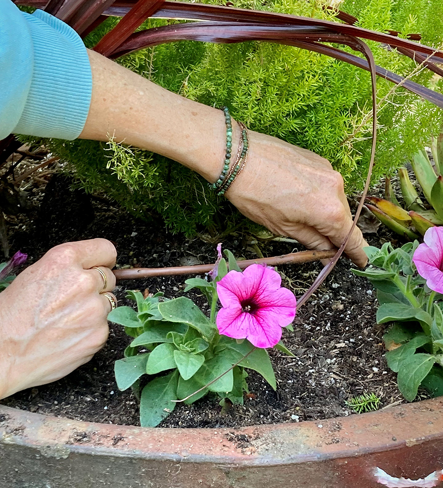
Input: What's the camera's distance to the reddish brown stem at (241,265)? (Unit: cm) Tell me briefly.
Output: The camera is 64 cm from the reddish brown stem at (241,265).
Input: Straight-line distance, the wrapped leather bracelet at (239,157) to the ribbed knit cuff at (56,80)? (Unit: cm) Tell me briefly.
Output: Around 17 cm.
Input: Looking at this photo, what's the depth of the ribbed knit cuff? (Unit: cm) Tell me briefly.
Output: Approximately 60 cm.
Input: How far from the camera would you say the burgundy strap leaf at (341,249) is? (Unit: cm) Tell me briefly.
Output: 58 cm or so.
